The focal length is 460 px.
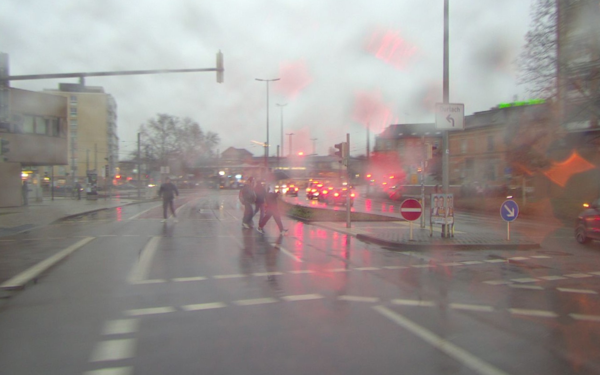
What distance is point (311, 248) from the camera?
1330 cm

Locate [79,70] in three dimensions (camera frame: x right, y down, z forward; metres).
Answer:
(-7.77, -3.96, 15.66)

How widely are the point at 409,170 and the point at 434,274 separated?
3575 centimetres

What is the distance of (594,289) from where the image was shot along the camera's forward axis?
25.6 feet

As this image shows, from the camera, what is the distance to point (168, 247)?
733 inches

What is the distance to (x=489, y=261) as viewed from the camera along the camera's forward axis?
1389 cm

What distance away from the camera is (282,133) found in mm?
71023

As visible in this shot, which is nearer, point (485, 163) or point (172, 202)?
point (485, 163)

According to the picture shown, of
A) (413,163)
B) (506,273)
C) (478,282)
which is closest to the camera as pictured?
(478,282)

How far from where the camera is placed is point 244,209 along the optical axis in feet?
55.1

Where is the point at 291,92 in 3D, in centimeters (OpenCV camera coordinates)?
(-133, -1376, 7003)

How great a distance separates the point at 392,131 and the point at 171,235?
1005 centimetres

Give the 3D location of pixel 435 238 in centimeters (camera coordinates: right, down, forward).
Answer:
(360, 131, 1293)

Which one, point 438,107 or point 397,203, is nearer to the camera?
point 397,203

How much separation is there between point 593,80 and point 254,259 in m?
21.7

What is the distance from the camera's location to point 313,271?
13.1 m

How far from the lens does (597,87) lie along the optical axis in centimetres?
2793

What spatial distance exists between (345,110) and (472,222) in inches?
193

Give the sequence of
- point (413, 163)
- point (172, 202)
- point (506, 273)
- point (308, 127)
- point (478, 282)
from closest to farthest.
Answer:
point (478, 282) < point (506, 273) < point (172, 202) < point (413, 163) < point (308, 127)

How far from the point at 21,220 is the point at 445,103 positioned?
16079 mm

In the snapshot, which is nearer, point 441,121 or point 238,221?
point 441,121

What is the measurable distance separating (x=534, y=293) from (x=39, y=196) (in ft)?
129

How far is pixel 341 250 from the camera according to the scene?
13.3m
